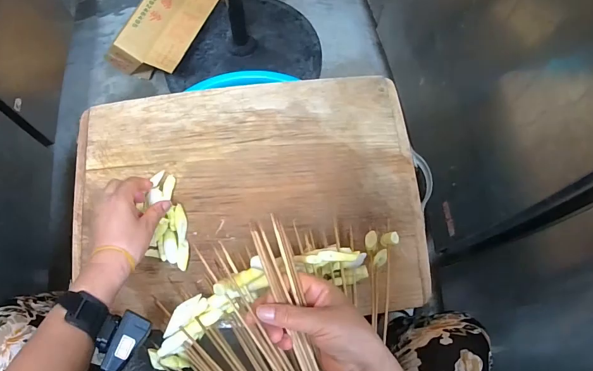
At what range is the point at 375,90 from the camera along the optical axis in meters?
0.581

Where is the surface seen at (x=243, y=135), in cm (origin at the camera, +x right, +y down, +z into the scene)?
(-7.4, -7.1, 54.2)

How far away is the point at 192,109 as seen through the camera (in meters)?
0.550

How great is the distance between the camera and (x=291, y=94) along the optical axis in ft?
1.863

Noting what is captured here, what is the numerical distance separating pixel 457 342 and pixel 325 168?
0.953ft

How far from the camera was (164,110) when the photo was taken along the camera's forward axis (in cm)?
55.3

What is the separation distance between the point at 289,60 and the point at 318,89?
501 mm

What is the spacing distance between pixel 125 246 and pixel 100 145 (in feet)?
0.768

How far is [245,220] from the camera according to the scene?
507mm

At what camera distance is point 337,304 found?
1.111ft

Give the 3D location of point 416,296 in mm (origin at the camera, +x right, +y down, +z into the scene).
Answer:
(164, 147, 494)

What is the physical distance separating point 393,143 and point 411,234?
0.132 m

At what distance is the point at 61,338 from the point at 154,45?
78.3 centimetres

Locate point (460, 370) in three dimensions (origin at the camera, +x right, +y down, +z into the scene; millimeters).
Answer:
(175, 185, 343)

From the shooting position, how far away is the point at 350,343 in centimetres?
31.2

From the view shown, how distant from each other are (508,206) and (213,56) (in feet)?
2.630

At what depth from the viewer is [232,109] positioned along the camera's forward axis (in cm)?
55.1

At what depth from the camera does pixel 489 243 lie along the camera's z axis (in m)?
0.640
